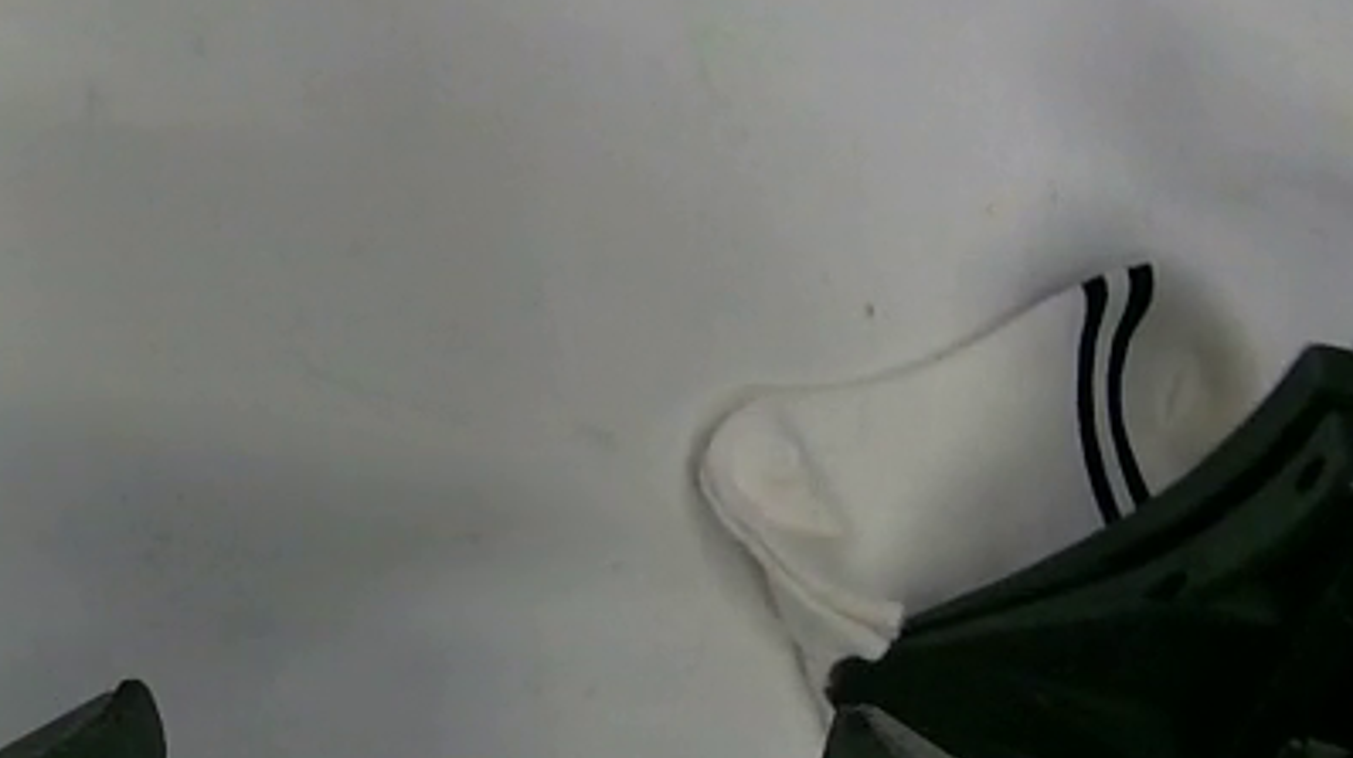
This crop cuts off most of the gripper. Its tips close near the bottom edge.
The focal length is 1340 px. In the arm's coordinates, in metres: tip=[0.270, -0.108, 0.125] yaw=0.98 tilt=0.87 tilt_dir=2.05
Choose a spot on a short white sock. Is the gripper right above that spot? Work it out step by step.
Short white sock: at (892, 494)
Going straight down, the gripper lands at: (210, 587)
Error right in the picture ≈ 0.166 m
Error up in the picture ≈ 0.013 m
Picture right, in the arm's axes = (cos(yaw), sin(yaw)) = (cos(0.98), sin(0.98)) = (0.557, 0.830)
Picture up, in the arm's axes = (-sin(yaw), cos(yaw)) = (-0.830, 0.557)
Move = error right * picture right + error up * picture up = 0.166 * (0.557, 0.830) + 0.013 * (-0.830, 0.557) = (0.082, 0.145) m
New position = tip + move = (0.270, -0.108) + (0.082, 0.145) = (0.352, 0.037) m
Distance to move = sqrt(0.082^2 + 0.145^2) = 0.167 m
Lined up (within 0.02 m)? 0.167 >= 0.02, so no
